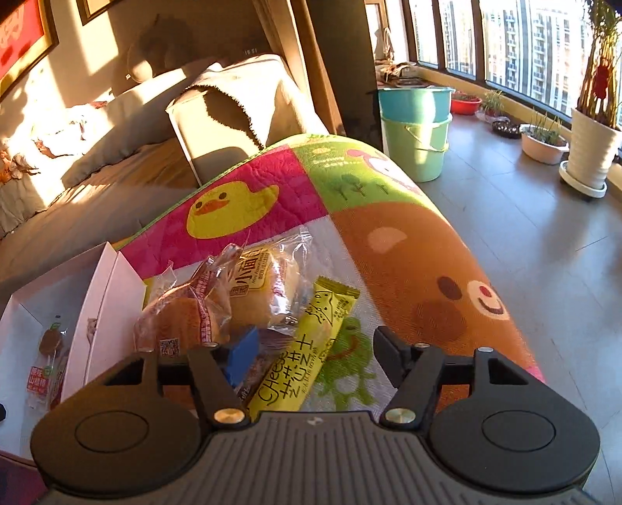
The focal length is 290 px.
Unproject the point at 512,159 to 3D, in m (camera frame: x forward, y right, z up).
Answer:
(1.320, 1.151, 0.606)

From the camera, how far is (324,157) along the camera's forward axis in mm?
370

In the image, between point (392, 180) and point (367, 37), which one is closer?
point (392, 180)

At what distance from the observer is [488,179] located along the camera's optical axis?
1.224 m

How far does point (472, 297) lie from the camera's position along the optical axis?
0.192m

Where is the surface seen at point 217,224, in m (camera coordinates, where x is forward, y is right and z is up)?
(0.312, -0.110, 0.045)

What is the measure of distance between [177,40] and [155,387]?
1371mm

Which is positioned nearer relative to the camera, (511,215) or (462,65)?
(511,215)

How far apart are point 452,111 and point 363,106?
1335 mm

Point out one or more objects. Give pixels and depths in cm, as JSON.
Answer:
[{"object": "mat", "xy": [389, 249], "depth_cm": 23.2}, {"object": "box", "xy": [101, 295], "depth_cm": 18.5}, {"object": "yellow cheese stick packet", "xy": [307, 350], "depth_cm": 16.8}]

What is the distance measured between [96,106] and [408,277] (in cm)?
143.3

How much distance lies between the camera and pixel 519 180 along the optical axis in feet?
3.873

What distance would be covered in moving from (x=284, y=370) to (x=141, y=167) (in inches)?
35.88

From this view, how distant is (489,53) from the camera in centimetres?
166.6

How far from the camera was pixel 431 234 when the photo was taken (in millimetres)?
245

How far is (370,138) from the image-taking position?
1154 millimetres

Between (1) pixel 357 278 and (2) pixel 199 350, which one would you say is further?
(1) pixel 357 278

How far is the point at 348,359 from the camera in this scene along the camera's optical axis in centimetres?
17.4
